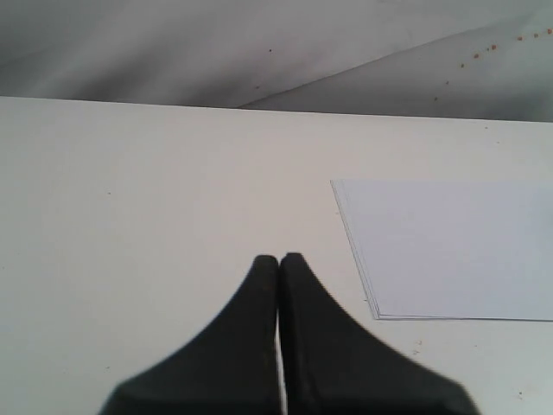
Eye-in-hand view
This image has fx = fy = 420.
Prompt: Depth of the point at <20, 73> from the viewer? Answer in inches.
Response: That's 30.2 inches.

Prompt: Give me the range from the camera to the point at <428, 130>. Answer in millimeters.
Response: Its depth is about 666 millimeters.

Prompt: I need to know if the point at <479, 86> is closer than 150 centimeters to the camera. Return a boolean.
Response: True

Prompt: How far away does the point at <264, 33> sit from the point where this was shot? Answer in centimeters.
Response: About 72.1 centimeters from the camera.

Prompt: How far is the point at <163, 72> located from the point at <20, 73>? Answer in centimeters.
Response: Estimated: 25.5 centimeters.

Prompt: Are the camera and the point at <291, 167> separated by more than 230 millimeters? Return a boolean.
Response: True

